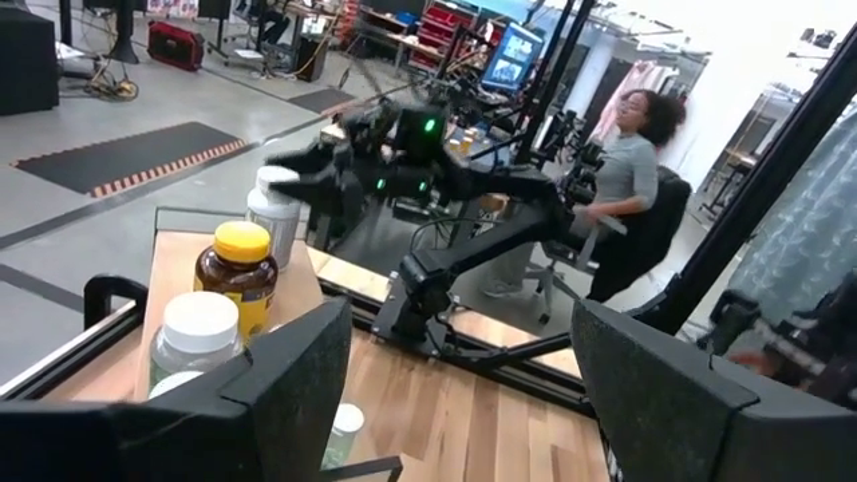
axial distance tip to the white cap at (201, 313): 18.5 centimeters
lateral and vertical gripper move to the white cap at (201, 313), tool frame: left: 18.1 centimeters and down: 10.2 centimeters
